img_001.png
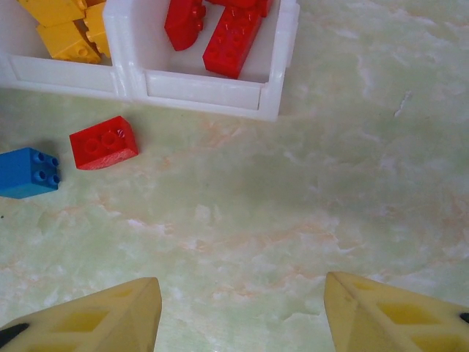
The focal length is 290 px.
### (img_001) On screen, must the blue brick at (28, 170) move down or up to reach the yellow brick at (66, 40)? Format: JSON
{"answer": "up"}

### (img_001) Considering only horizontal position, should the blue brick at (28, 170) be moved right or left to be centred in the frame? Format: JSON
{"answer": "right"}

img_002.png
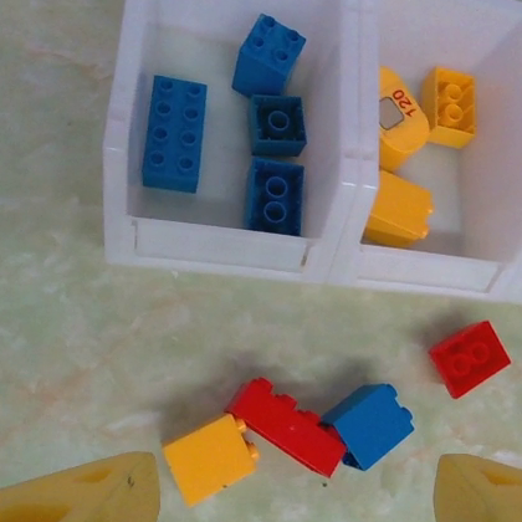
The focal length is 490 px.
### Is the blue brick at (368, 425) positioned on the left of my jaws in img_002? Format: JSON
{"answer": false}

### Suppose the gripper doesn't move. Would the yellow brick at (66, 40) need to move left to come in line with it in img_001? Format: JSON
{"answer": false}

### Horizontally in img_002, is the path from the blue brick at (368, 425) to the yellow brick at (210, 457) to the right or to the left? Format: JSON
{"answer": "left"}

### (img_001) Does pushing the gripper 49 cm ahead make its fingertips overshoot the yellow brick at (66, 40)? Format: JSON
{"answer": true}

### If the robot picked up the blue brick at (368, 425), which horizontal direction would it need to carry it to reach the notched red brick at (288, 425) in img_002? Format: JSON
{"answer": "left"}

